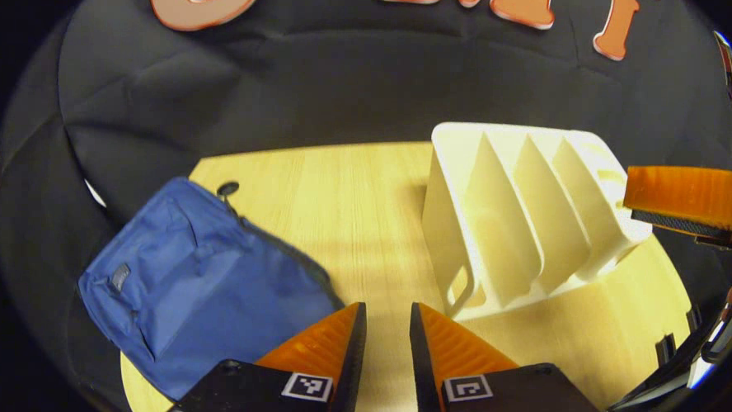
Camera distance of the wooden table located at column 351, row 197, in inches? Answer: About 20.3 in.
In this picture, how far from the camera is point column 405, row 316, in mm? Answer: About 332 mm.
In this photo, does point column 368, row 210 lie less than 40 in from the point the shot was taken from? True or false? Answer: True.
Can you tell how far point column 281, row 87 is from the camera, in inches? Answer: About 19.0 in.
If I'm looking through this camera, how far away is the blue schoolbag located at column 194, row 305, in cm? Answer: About 25.0 cm.
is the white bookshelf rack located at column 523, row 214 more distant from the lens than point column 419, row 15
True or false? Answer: False.
